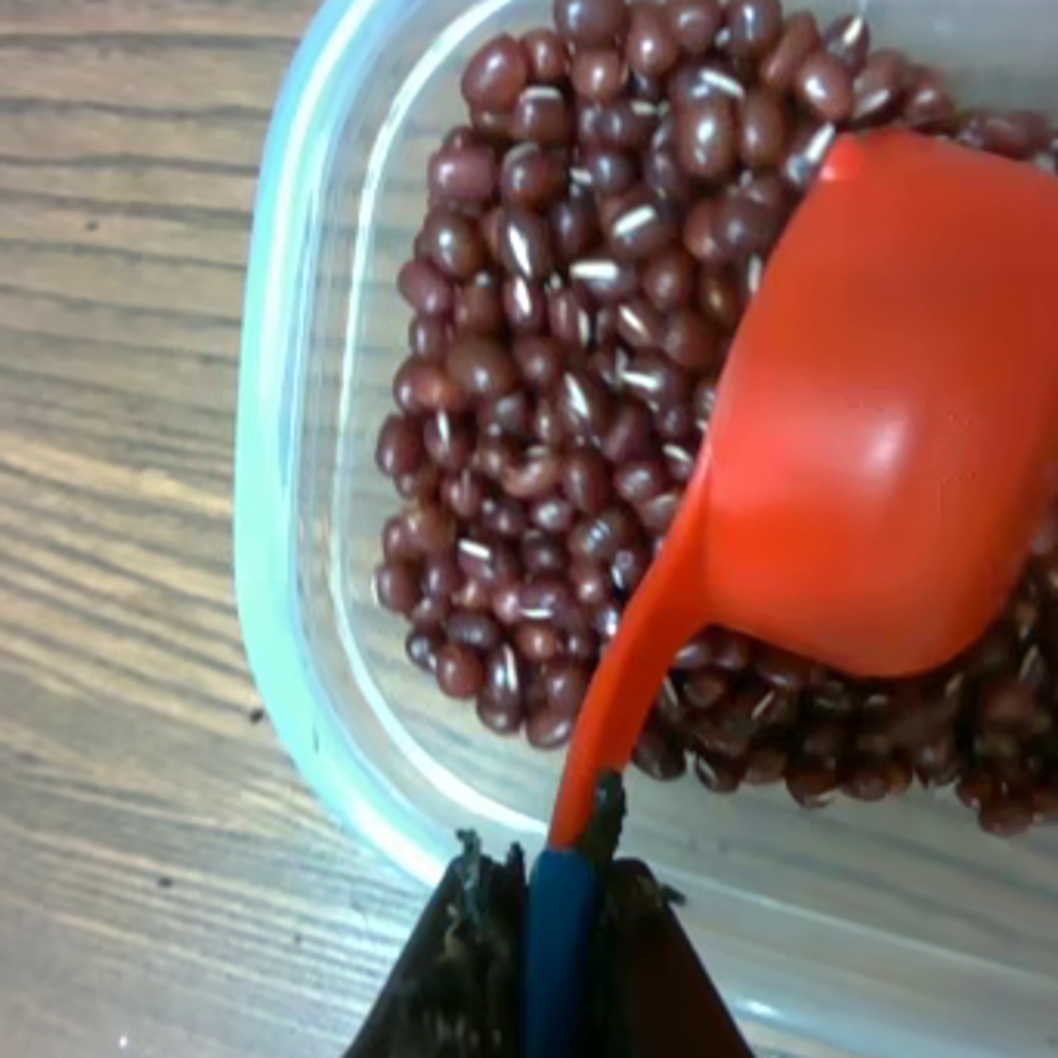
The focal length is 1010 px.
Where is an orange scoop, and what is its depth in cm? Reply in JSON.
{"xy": [920, 348], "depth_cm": 9.6}
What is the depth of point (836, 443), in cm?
9.7
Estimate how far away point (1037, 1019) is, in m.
0.180
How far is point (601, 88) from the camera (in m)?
0.116
